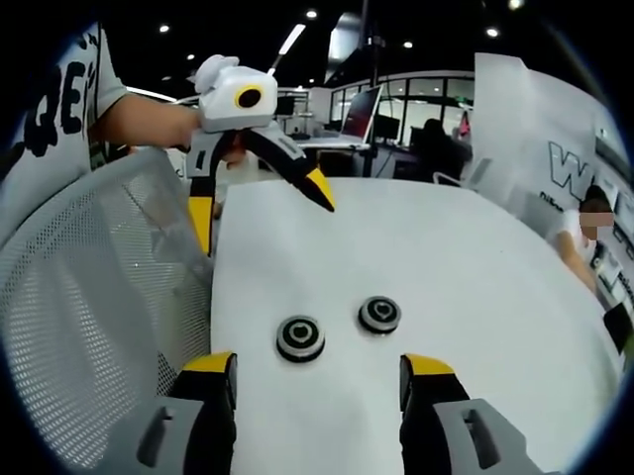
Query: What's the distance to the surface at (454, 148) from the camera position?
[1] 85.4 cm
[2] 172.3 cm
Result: 2
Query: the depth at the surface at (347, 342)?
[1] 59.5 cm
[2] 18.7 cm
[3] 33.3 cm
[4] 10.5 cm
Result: 2
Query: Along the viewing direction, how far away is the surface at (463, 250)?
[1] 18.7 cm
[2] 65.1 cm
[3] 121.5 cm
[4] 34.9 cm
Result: 4
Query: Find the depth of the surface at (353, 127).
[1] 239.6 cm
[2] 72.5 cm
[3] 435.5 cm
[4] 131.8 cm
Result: 2
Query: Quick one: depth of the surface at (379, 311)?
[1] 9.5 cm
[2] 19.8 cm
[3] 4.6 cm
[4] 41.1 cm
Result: 2
